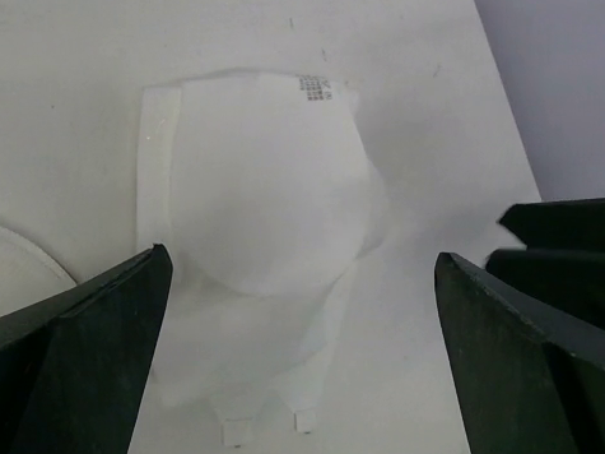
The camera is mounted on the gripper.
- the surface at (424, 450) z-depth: 41.0 cm
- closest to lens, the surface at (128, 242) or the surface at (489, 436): the surface at (489, 436)
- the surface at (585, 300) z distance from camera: 18.2 cm
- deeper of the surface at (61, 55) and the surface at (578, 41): the surface at (578, 41)
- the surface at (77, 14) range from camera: 28.3 cm
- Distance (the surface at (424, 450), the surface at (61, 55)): 38.6 cm
